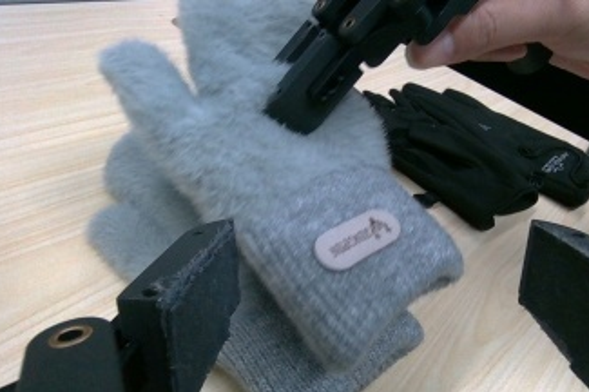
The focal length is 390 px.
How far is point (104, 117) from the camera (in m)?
0.29
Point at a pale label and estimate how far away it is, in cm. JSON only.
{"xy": [356, 240], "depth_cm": 14.2}
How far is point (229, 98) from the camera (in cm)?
16.1
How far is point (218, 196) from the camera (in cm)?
14.7
